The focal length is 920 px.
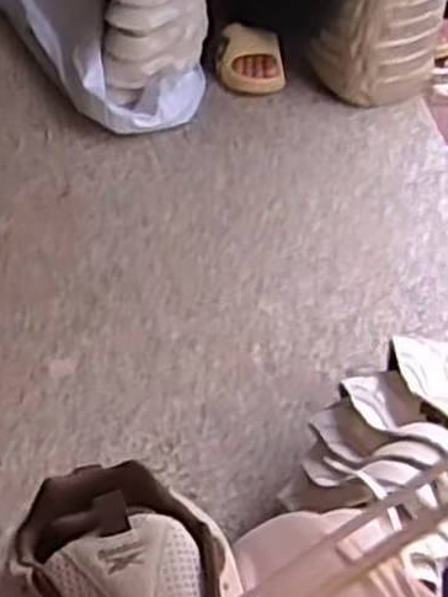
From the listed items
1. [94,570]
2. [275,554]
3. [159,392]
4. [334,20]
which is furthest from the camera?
[334,20]

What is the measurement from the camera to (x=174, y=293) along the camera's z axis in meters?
1.213

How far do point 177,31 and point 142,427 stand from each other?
70.1 cm

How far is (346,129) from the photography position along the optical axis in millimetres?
1502

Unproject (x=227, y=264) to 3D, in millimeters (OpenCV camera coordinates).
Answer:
(2, -45, 1262)

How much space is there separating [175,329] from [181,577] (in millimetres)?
745

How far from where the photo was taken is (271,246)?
1.291m

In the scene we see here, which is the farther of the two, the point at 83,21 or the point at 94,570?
the point at 83,21

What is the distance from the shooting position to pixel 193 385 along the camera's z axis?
3.610 ft

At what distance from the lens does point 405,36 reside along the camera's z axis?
1.470 m

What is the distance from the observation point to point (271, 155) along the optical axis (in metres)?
1.436

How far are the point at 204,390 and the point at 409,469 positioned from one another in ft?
1.083

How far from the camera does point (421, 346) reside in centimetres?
100.6

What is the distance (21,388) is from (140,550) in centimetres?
68.8

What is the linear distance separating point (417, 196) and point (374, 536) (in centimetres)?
73.4

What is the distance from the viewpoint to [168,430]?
1060mm

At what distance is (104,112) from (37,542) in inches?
40.56

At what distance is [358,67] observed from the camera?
1504mm

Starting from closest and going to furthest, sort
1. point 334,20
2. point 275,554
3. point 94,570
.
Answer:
1. point 94,570
2. point 275,554
3. point 334,20

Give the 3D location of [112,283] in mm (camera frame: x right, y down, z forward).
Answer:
(-149, -18, 1215)

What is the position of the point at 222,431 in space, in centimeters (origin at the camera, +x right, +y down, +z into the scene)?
(-0.3, 15.6, 106.3)

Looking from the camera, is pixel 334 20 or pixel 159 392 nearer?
pixel 159 392
